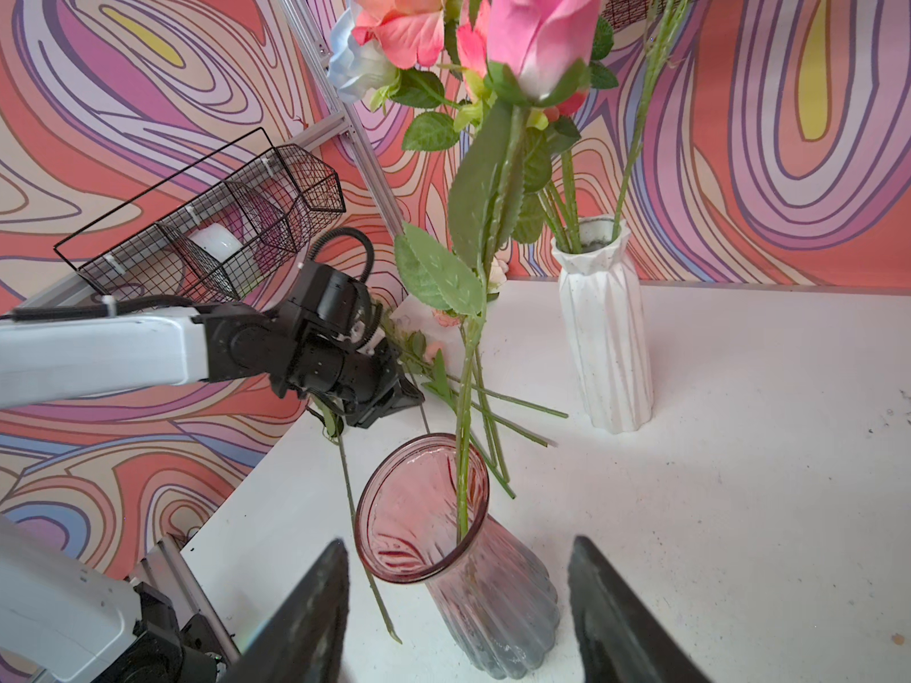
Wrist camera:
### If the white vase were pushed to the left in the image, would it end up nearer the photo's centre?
Yes.

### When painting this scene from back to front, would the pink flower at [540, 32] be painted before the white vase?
No.

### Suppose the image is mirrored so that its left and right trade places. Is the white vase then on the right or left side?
Left.

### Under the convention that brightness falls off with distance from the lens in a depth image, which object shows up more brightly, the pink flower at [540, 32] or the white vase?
The pink flower.

